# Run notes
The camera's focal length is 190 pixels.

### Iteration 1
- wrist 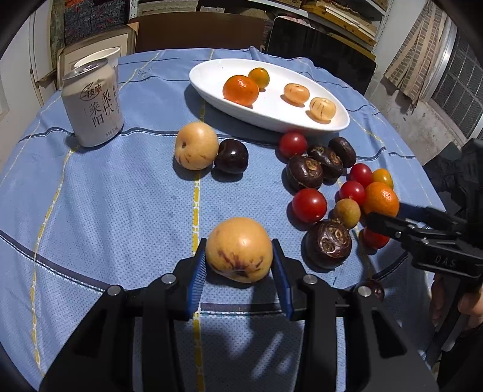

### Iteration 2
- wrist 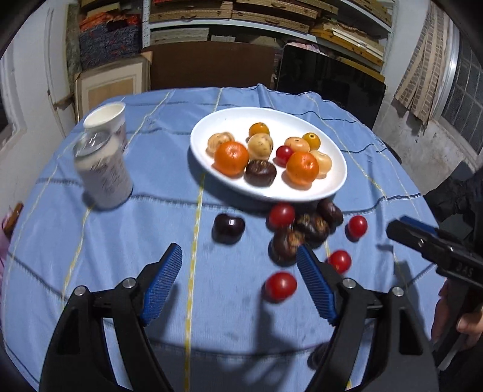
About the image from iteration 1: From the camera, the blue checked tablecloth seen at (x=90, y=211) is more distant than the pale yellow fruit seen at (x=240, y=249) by 2.6 cm.
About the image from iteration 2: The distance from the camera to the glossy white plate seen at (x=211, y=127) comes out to 31.4 cm.
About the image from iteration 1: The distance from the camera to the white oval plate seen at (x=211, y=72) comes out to 26.4 cm.
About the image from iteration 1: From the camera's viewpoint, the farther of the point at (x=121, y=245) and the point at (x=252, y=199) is the point at (x=252, y=199).
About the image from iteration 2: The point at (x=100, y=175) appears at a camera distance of 16.1 cm.
